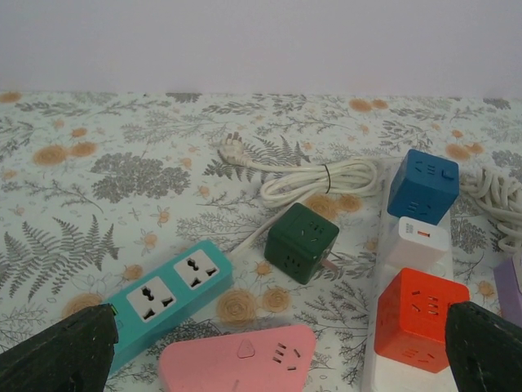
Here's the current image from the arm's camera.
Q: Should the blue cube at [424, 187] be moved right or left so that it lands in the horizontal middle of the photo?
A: Left
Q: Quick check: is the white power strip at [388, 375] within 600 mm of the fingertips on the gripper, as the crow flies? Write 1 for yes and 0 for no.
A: 1
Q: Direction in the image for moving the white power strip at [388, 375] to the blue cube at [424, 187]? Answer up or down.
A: Up
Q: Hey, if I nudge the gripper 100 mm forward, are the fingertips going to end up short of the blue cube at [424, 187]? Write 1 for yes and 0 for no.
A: 1
